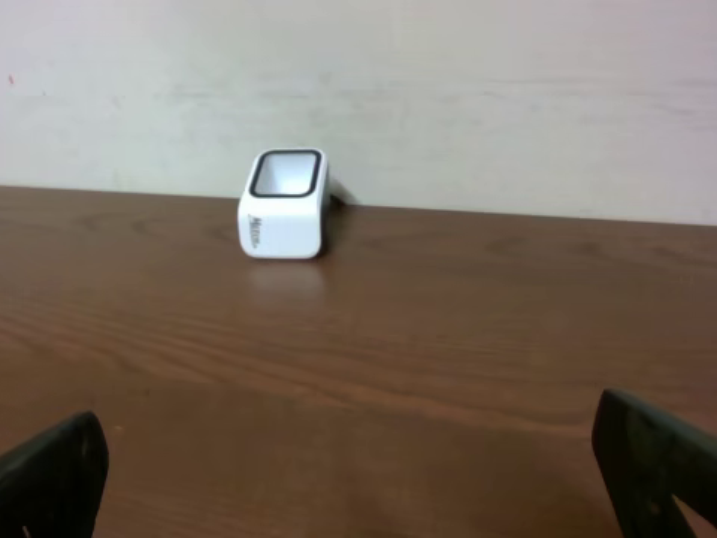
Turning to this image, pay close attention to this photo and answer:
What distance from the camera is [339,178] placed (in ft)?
2.040

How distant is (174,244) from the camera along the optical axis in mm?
555

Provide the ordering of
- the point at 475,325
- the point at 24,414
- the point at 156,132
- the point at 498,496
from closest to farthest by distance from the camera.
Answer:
1. the point at 498,496
2. the point at 24,414
3. the point at 475,325
4. the point at 156,132

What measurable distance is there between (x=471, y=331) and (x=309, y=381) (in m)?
0.140

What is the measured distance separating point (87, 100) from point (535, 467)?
0.696m

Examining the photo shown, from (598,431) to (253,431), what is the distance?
258 millimetres

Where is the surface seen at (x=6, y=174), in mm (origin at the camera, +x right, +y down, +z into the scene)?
(-569, -153, 751)

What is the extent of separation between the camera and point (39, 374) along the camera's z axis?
1.199 ft

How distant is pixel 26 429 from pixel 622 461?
365 mm

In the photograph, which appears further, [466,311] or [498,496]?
[466,311]

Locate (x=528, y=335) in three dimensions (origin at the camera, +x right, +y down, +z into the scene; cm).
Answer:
(13.5, 5.3, 39.3)

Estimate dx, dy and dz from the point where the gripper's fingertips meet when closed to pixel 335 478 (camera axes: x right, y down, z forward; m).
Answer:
(-0.009, 0.088, 0.188)

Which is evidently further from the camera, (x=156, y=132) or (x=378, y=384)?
(x=156, y=132)

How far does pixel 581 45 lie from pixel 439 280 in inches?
10.87

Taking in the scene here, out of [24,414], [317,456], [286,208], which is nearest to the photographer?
[317,456]

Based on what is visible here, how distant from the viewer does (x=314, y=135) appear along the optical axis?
60.1cm

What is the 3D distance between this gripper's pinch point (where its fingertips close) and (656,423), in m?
0.055

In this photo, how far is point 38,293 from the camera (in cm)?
46.9

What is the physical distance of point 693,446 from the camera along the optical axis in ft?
0.236

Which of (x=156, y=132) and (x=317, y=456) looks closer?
(x=317, y=456)

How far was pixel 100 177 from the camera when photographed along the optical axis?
2.328ft

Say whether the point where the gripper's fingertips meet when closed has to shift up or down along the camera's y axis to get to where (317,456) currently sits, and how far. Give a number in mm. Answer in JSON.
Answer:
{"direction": "down", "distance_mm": 81}

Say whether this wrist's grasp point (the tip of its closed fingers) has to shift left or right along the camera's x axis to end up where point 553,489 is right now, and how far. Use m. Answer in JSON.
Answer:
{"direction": "right", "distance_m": 0.113}

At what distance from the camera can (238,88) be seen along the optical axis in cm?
59.4

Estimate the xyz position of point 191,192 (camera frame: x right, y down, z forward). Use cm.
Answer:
(-23.9, -11.0, 68.4)

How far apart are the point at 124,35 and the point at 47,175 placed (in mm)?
281

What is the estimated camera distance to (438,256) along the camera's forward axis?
51.1 centimetres
